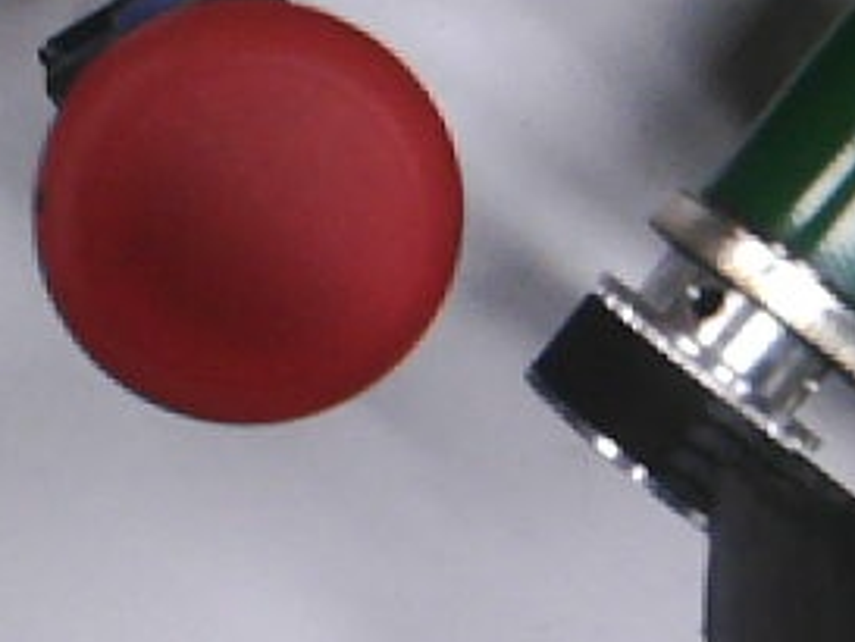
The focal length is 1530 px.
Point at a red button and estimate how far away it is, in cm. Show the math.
Location: (245, 205)
Edge pixels: (154, 400), (343, 22)
Apparent span = √((343 - 154)² + (400 - 22)²) = 423 px
Physical span ≈ 3.8 cm
Distance = focal length · physical span / apparent span = 1530 · 3.8 / 423 = 13.7 cm
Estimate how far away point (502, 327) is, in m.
0.220
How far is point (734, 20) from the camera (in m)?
0.213
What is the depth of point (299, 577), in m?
0.225
